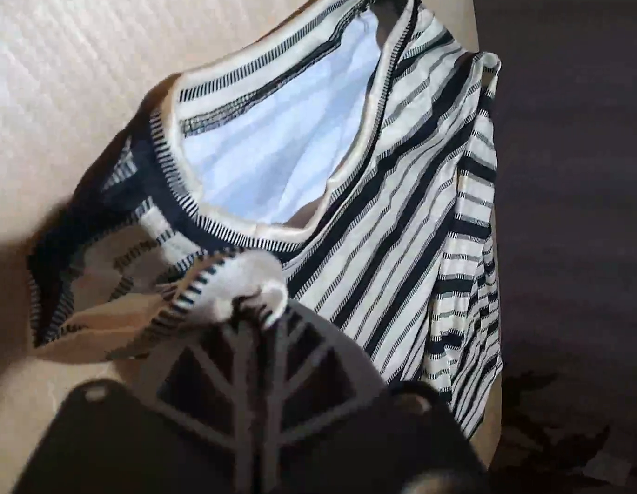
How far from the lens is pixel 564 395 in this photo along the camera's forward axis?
1.479 metres

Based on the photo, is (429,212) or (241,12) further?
(429,212)

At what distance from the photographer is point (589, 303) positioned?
1242mm

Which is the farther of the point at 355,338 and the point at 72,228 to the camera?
the point at 355,338

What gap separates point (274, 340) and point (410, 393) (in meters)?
0.034

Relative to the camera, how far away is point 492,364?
0.650 meters

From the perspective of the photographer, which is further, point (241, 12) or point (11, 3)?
point (241, 12)

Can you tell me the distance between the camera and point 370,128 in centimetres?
26.9

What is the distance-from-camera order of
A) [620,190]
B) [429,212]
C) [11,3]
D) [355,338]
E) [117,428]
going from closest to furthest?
[117,428], [11,3], [355,338], [429,212], [620,190]

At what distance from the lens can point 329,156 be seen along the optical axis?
245mm

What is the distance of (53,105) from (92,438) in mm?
102

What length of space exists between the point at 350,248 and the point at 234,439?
21.5 cm

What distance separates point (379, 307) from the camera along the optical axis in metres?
0.331

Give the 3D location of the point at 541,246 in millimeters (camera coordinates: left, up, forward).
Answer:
(-585, -5, 1202)

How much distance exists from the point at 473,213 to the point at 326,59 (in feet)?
0.883

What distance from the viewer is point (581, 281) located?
47.62 inches

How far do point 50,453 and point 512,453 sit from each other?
5.157 feet

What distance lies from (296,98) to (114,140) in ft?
0.310

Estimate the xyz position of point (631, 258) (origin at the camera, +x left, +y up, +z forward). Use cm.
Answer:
(-76.0, -4.1, 108.4)

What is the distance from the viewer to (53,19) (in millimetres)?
117

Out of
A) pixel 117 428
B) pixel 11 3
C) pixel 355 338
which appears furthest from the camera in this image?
pixel 355 338

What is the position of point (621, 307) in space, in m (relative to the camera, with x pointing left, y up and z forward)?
(-0.804, -0.172, 1.198)

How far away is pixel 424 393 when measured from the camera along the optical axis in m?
0.085
